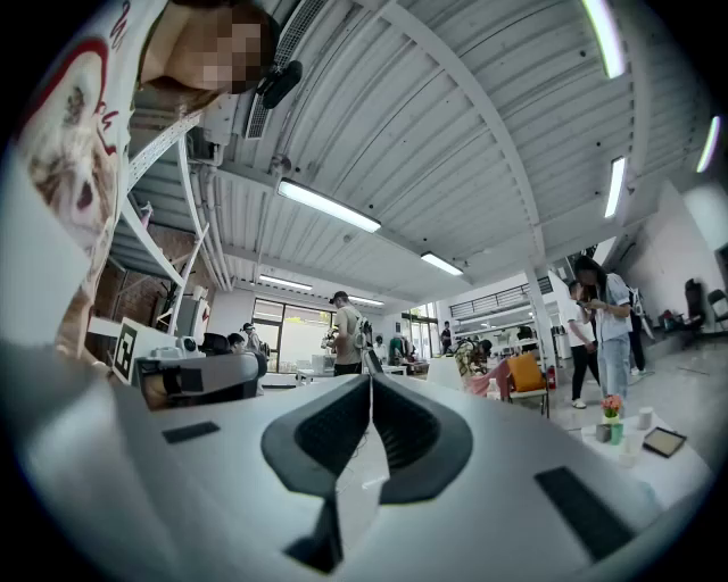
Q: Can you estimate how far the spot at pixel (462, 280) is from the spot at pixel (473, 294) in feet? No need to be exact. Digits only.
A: 14
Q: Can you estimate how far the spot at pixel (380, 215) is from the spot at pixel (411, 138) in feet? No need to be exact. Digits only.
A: 4
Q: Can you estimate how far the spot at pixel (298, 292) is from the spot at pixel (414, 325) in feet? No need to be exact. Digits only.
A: 14
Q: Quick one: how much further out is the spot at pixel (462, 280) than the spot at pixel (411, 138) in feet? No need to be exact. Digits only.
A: 9
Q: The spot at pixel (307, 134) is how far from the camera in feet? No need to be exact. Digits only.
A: 4
